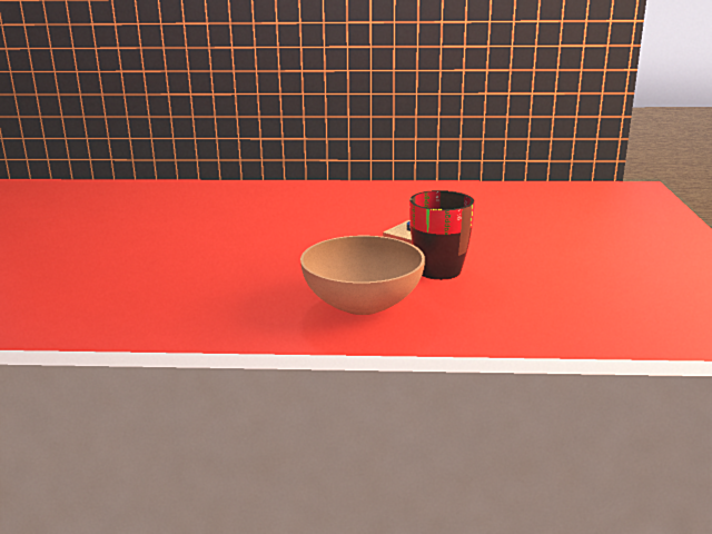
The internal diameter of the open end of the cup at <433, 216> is 6.9 cm.
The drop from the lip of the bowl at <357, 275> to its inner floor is 5.1 cm.
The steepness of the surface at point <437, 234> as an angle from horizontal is 86 degrees.
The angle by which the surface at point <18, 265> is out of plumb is 90 degrees.
